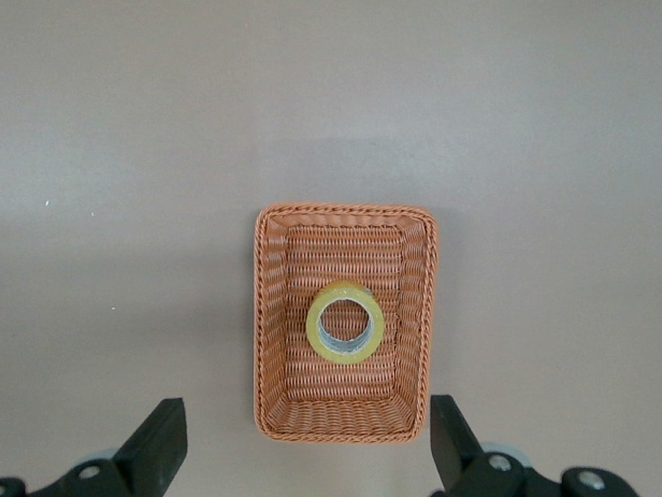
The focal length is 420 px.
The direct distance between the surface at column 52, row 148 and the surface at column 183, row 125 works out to 8 in.
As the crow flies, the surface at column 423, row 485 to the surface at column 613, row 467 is 12 in.
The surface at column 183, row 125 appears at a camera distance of 23 in.
